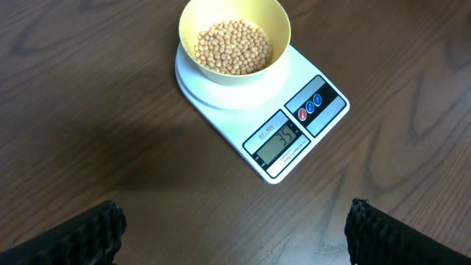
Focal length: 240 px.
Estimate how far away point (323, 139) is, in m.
0.306
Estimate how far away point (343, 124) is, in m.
0.314
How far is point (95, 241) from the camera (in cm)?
7.8
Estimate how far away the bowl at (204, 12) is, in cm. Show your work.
Real size ~ 11.5 cm
Opposite edges: (182, 42), (288, 42)
Size in the image = 288 - 182 = 106 px
Distance = focal length * real size / size in the image = 240 * 11.5 / 106 = 26.0 cm
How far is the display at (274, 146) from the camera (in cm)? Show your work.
Real size ~ 5.0 cm
Opposite edges: (262, 159), (291, 130)
Size in the image = sqrt((291 - 262)**2 + (159 - 130)**2) = 41 px
Distance = focal length * real size / size in the image = 240 * 5.0 / 41 = 29.3 cm
